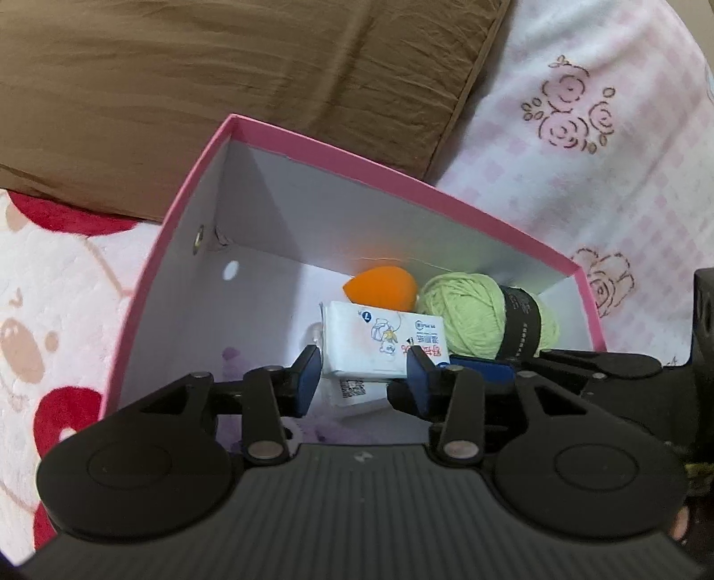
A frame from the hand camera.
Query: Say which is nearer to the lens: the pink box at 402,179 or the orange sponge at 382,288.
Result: The pink box.
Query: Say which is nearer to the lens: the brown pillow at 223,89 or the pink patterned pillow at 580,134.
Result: The brown pillow.
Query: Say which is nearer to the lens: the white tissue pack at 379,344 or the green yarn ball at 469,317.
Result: The white tissue pack.
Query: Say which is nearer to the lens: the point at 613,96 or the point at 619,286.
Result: The point at 613,96.
